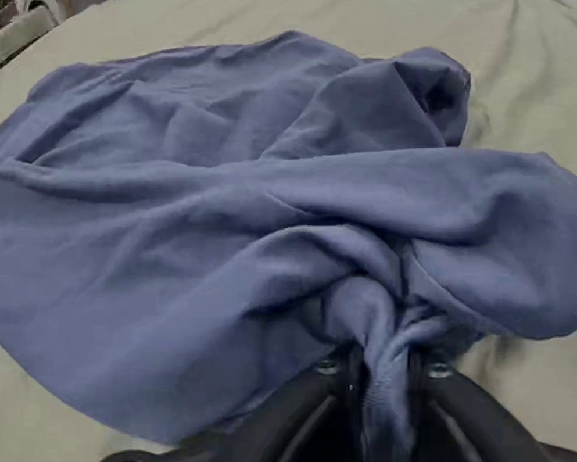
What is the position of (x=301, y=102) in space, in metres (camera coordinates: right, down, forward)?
(0.005, -0.083, 0.206)

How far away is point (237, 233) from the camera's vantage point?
140mm

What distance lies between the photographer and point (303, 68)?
0.23 metres

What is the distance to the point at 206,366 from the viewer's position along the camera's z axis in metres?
0.11

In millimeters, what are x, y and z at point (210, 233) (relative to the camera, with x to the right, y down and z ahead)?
(-34, 1, 143)

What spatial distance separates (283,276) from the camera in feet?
0.38

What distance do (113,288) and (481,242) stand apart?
156 mm

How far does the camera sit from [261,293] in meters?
0.12

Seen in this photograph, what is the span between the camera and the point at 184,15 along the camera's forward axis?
496 millimetres

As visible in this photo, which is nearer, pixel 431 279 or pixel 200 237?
pixel 431 279

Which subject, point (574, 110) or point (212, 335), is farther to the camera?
point (574, 110)

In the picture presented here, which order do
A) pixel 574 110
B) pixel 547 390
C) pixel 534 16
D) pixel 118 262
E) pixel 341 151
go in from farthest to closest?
pixel 534 16, pixel 574 110, pixel 341 151, pixel 118 262, pixel 547 390

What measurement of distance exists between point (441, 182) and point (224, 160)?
0.14 metres

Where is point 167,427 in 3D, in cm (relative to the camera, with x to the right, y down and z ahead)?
(-5.1, 7.3, 11.1)

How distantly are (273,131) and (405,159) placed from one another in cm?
10.4

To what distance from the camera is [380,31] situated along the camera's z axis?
32.5cm

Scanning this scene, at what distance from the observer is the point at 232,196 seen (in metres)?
0.14

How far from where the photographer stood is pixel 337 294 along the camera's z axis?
112 mm

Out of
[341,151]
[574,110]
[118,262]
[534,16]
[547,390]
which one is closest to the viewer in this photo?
[547,390]

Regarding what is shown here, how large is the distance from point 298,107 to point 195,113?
0.08 m

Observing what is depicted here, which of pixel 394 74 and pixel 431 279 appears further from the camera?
pixel 394 74

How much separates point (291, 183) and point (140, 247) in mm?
76

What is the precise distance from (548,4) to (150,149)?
731 mm
